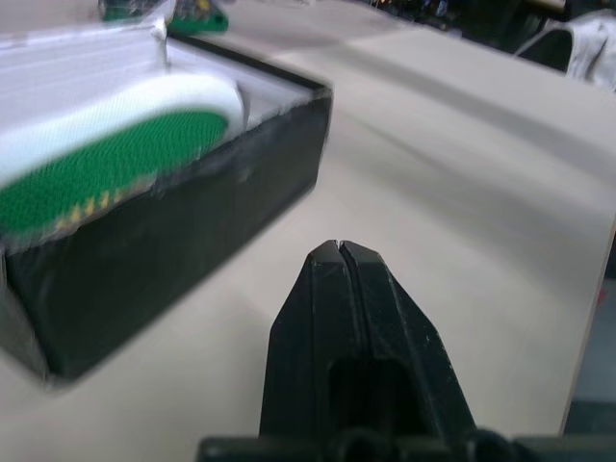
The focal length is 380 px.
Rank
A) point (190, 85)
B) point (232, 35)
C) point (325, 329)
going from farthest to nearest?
point (232, 35), point (190, 85), point (325, 329)

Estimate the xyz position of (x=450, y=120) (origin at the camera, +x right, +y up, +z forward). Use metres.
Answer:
(0.140, 0.109, 0.371)

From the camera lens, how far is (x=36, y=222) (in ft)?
0.491

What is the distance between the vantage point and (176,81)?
193 mm

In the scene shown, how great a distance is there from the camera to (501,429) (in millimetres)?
148

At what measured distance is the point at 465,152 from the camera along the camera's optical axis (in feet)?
1.057

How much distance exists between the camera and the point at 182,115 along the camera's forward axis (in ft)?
0.634

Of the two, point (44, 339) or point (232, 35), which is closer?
point (44, 339)

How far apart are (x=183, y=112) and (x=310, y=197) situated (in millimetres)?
91

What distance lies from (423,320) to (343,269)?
1.8 cm

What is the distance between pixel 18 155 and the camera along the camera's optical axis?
0.144m

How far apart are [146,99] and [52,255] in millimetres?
106

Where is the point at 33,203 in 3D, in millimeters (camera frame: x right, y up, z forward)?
(-109, 11, 149)

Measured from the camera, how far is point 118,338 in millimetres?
143

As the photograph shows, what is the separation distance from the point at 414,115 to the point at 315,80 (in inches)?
6.97

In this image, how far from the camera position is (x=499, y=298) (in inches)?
7.84

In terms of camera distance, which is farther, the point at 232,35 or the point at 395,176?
the point at 232,35

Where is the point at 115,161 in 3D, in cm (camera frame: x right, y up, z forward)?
(-8.8, 3.2, 17.1)

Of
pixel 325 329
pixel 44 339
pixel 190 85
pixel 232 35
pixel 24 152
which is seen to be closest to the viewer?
pixel 325 329

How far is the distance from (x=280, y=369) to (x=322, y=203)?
18.3 cm

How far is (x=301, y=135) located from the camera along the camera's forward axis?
0.669ft

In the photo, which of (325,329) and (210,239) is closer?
(325,329)

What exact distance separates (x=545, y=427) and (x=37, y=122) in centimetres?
24.1
